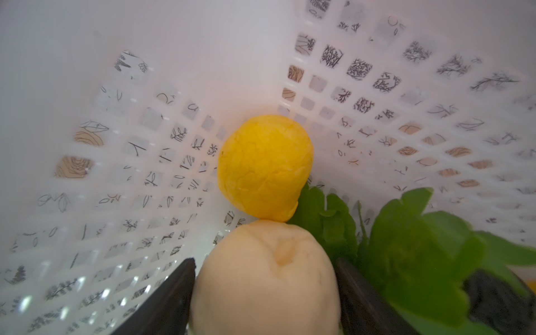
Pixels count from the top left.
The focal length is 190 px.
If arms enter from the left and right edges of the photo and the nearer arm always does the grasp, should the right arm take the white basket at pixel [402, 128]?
Yes.
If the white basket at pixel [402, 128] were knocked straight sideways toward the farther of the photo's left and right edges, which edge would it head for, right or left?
Left.
